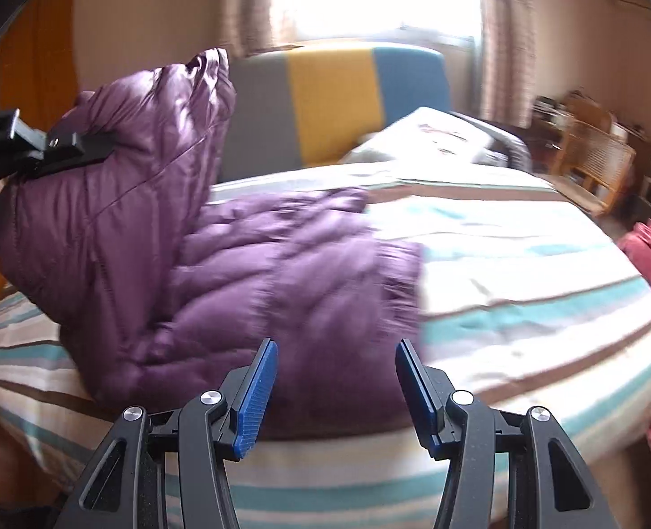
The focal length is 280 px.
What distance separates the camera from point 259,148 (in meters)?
1.067

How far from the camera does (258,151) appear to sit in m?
1.072

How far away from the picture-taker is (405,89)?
40.04 inches

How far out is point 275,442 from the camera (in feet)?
0.496

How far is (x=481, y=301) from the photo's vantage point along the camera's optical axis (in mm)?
212

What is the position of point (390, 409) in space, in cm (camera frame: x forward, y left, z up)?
(13.9, -3.6, -8.2)

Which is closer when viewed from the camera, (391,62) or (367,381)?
(367,381)

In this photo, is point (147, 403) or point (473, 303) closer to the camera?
point (147, 403)

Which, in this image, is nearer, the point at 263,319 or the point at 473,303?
the point at 263,319

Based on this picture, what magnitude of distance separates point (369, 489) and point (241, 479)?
3.20 inches

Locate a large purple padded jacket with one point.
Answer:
[266, 282]

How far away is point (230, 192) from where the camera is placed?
458 millimetres

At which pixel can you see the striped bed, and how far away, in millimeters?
(516, 291), 216 millimeters

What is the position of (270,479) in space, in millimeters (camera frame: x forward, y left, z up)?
(131, 36, -133)

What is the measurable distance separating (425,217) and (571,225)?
26.2 cm

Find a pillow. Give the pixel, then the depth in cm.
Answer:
(436, 135), 76.6 cm

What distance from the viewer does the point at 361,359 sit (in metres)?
0.144

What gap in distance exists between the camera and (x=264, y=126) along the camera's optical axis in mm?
1030

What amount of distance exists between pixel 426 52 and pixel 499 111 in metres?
0.559

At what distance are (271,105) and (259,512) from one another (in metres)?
1.211

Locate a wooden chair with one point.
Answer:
(597,157)
